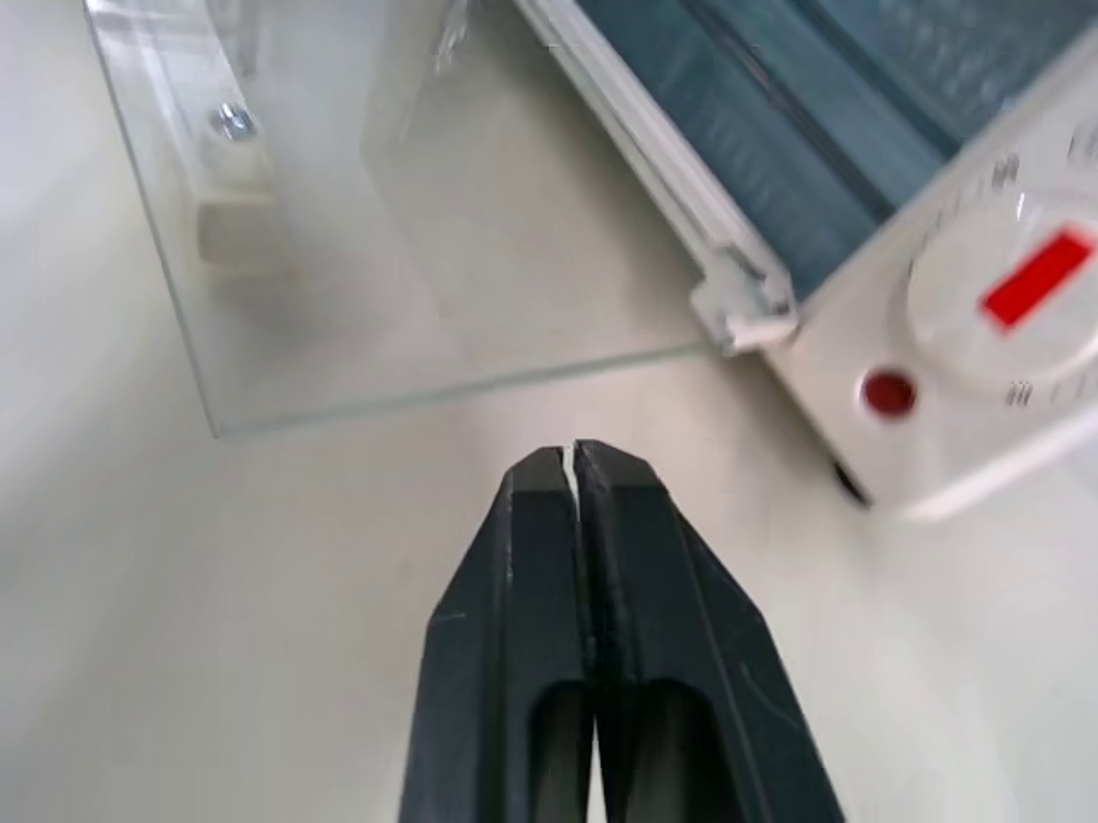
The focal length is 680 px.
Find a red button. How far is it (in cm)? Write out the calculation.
Position in the image: (889, 393)
Edges: (860, 395), (915, 395)
Size in the image = 915 - 860 = 55 px
Physical size ≈ 1.3 cm
Distance from the camera = focal length · physical size / size in the image = 680 · 1.3 / 55 = 16.1 cm
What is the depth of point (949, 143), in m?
0.164
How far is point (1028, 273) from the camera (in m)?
0.139
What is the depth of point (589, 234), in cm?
24.6
